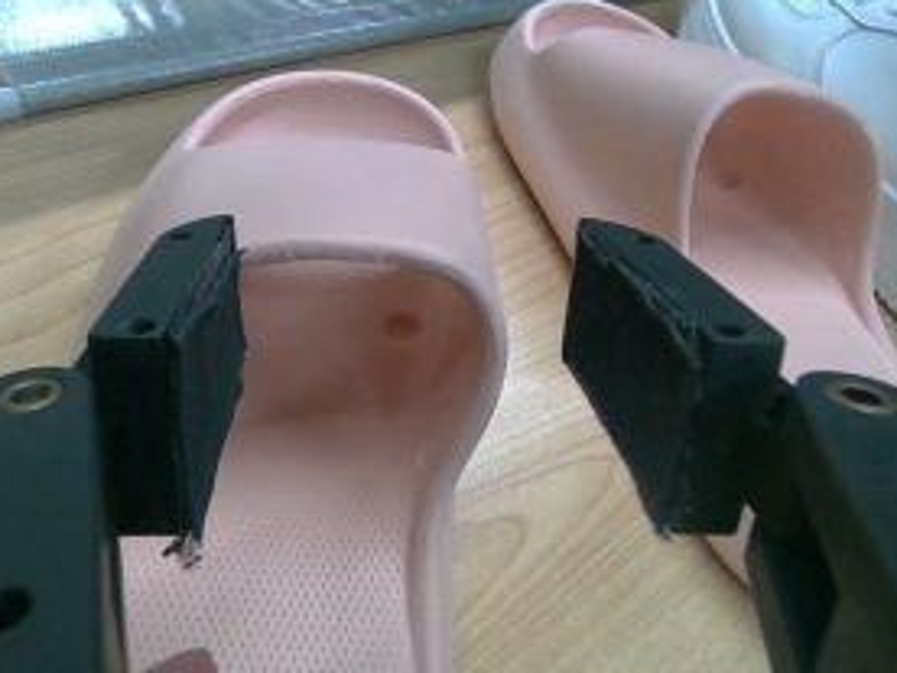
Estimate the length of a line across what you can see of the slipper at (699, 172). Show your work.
True size ≈ 16.1 cm
Endpoints: (494, 52), (870, 273)
Size in pixels = sqrt((870 - 494)^2 + (273 - 52)^2) = 436 px
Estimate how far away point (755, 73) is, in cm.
21.4
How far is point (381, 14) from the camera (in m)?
0.332
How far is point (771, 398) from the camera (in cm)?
7.8
